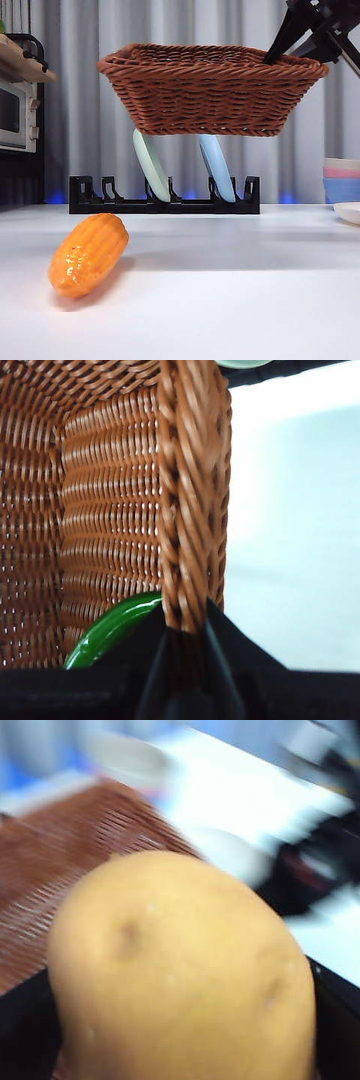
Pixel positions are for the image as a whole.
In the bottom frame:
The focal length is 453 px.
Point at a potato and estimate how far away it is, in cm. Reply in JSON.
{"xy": [182, 990], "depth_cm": 8.3}
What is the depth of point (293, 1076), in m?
0.09
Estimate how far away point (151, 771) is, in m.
0.77
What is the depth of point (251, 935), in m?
0.09
